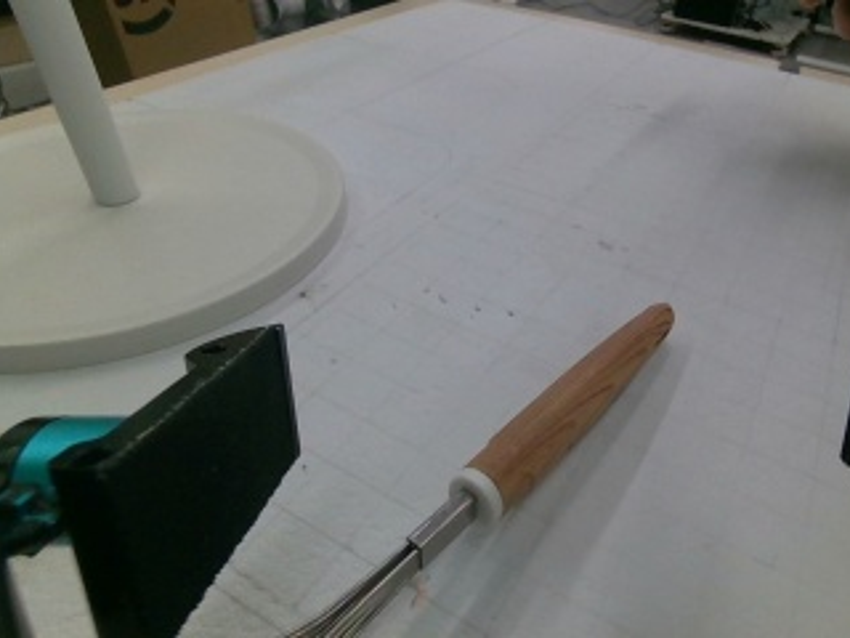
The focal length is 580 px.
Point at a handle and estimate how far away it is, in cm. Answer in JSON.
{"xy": [535, 442], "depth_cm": 16.4}
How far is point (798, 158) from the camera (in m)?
0.393
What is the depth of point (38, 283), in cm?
22.1
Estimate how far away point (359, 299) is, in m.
0.246
